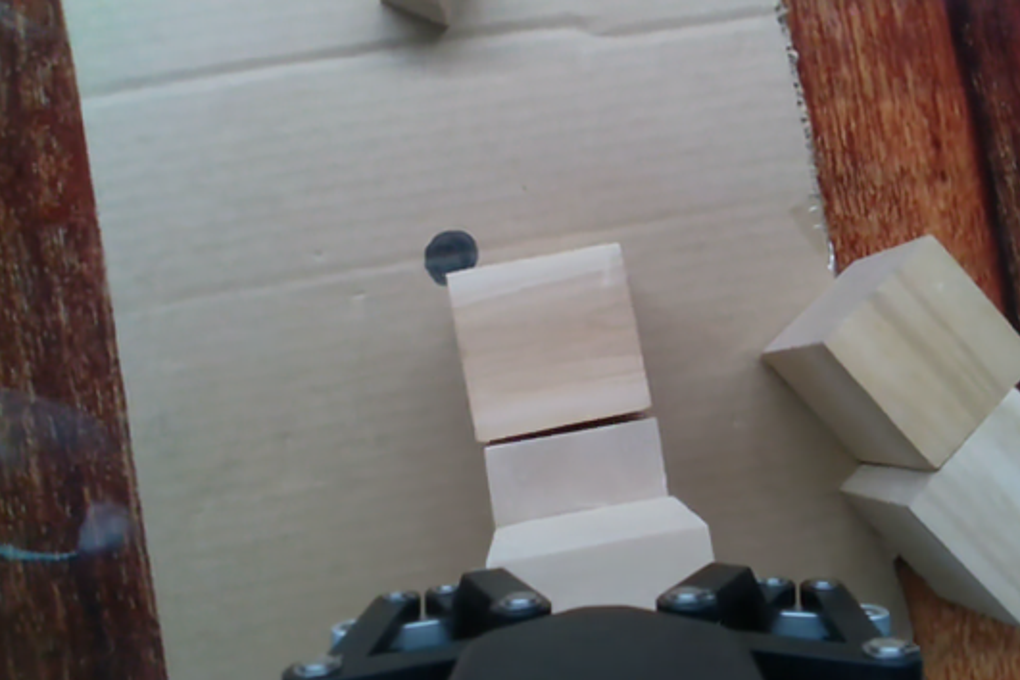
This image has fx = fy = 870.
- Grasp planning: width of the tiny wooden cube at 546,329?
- About 5.9 cm
